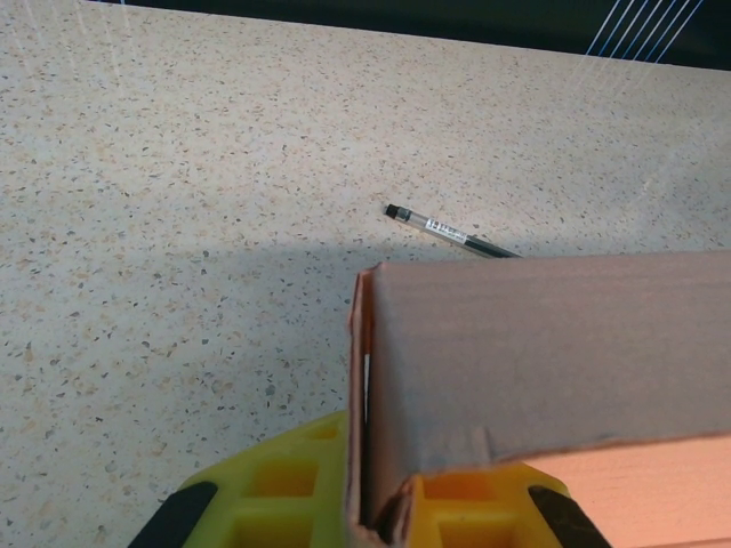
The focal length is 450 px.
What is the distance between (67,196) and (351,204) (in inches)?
6.26

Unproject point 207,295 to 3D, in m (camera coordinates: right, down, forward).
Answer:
(-0.079, 0.011, 0.223)

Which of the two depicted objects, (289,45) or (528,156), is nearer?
(528,156)

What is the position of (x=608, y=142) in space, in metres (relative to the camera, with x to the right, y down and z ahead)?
(0.220, -0.119, 0.399)

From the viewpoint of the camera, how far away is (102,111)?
286 mm

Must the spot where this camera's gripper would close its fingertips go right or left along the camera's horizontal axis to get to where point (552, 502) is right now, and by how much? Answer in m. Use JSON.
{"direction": "right", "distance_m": 0.023}

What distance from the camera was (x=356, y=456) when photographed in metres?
0.07

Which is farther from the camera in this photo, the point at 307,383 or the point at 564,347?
the point at 307,383

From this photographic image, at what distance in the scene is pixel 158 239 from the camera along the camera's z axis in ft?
0.78

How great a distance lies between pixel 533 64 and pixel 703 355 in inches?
18.53

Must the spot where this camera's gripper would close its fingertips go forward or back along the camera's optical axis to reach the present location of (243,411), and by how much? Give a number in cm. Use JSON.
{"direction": "forward", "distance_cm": 10.0}

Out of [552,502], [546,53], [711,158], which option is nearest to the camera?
[552,502]

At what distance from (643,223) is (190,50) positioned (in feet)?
1.23

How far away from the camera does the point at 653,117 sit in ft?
1.47

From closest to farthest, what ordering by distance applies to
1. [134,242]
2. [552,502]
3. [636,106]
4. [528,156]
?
[552,502] → [134,242] → [528,156] → [636,106]

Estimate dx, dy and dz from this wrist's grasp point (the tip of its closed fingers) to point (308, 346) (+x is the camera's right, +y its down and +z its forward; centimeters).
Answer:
(-2.9, 0.2, 12.5)

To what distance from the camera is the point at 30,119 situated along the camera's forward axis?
0.27 metres

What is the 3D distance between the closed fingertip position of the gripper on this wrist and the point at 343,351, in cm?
12.9

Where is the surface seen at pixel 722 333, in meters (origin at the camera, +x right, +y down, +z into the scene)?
(0.060, 0.010, 0.074)

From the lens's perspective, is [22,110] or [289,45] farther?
[289,45]

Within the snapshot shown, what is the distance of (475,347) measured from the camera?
0.07 m

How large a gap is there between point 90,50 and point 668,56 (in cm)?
64.3

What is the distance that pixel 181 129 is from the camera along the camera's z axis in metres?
0.29

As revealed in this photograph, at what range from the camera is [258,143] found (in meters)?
0.30

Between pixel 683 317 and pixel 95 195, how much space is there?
0.27 metres

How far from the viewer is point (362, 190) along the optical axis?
0.29 m

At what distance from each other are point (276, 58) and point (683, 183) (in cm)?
36.5
